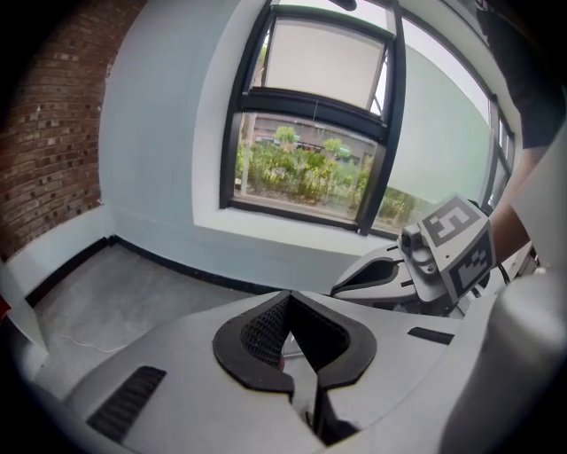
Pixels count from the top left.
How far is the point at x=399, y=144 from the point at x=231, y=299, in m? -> 1.357 m or so.
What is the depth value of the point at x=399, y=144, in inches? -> 24.6 in.
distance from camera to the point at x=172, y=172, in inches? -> About 17.7 in.
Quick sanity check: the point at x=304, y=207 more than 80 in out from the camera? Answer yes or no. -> no
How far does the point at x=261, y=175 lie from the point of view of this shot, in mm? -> Roughly 811 mm.
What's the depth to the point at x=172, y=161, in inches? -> 17.0 in, roughly.
